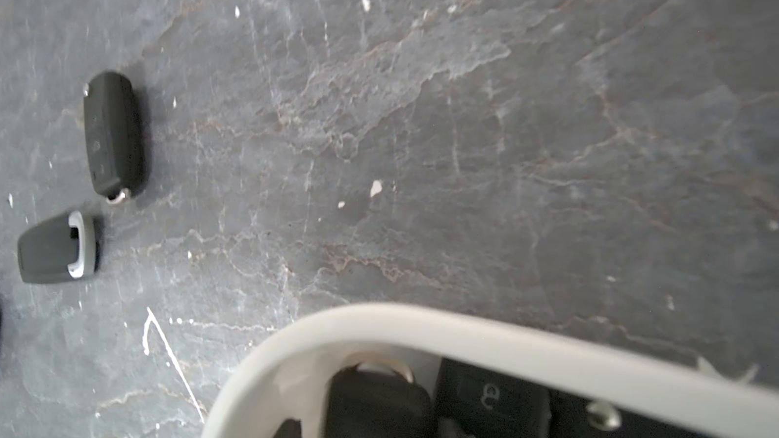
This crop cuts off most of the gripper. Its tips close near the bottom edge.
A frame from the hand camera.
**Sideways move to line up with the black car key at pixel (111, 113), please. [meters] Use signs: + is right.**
-0.14

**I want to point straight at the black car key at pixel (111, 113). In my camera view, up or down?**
up

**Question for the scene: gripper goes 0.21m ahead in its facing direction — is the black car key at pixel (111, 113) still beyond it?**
no

